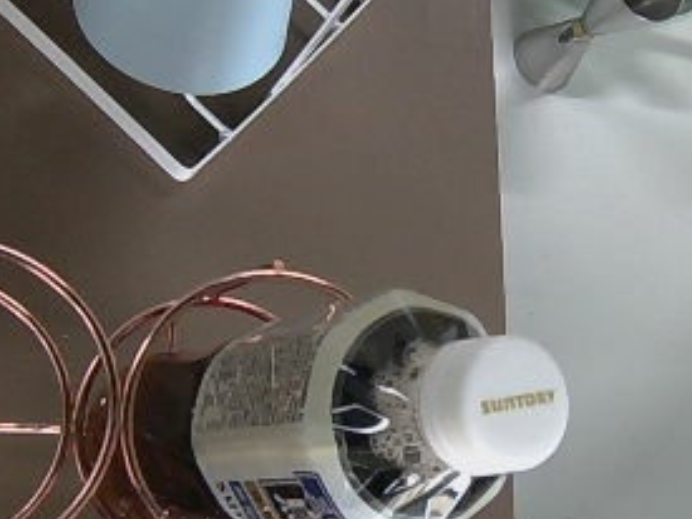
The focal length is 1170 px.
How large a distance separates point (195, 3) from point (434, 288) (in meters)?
0.20

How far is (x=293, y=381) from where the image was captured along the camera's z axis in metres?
0.31

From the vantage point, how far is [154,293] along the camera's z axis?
499 millimetres

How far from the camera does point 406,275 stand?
538 mm

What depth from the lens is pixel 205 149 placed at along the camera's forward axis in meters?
0.52

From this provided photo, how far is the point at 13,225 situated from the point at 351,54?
0.17m

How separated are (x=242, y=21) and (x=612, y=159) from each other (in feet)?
1.22

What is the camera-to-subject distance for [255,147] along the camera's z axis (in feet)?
1.74

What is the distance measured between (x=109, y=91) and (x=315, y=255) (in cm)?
11.0

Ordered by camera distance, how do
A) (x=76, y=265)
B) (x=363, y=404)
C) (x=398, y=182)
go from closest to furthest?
(x=363, y=404)
(x=76, y=265)
(x=398, y=182)

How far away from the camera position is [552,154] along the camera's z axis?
70.4 centimetres

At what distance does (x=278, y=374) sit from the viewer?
32.0 centimetres

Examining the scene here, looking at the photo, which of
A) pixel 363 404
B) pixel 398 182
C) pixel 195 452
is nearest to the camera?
pixel 363 404

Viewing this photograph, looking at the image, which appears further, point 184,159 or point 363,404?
point 184,159

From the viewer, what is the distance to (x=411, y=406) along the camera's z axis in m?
0.29

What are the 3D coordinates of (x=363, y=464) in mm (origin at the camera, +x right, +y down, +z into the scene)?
(4, 51, 291)

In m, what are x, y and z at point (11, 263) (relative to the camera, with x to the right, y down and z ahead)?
(-0.131, 0.002, 0.483)

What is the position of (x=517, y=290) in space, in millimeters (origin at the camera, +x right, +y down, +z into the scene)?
(99, 18, 674)

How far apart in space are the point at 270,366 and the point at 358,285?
0.21 metres

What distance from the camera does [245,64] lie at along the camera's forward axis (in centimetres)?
42.3

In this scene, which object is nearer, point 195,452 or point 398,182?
point 195,452

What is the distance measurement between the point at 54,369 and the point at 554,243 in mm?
323
